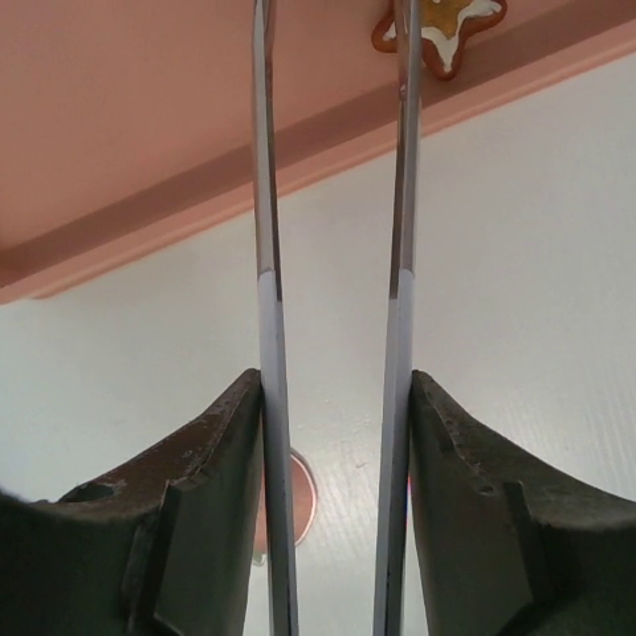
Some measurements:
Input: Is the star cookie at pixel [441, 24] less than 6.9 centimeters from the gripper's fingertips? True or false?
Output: false
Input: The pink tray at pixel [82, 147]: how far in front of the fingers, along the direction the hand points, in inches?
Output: I'd say 5.6 inches.
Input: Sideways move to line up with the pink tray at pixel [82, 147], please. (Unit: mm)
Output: It's 117 millimeters to the left.
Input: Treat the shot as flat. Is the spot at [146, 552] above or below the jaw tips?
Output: In the shot, the spot at [146, 552] is below the jaw tips.
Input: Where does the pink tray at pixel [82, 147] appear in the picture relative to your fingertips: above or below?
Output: In the picture, the pink tray at pixel [82, 147] is above the fingertips.
